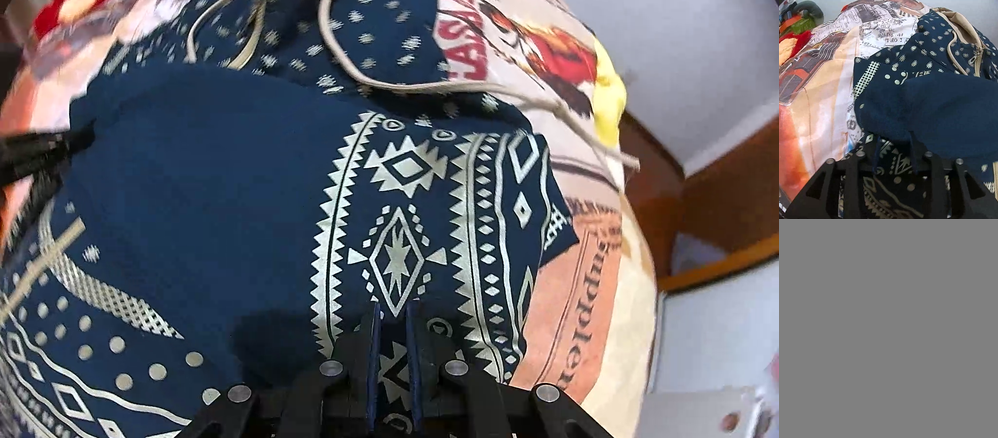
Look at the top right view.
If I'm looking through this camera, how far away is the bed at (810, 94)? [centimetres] roughly 11.4 cm
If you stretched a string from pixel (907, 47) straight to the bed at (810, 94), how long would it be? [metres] roughly 0.174 m
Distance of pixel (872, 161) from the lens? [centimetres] roughly 7.2 cm
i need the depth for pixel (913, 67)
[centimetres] roughly 15.5 cm
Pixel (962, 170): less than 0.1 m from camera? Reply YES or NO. YES
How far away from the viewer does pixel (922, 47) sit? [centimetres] roughly 14.7 cm
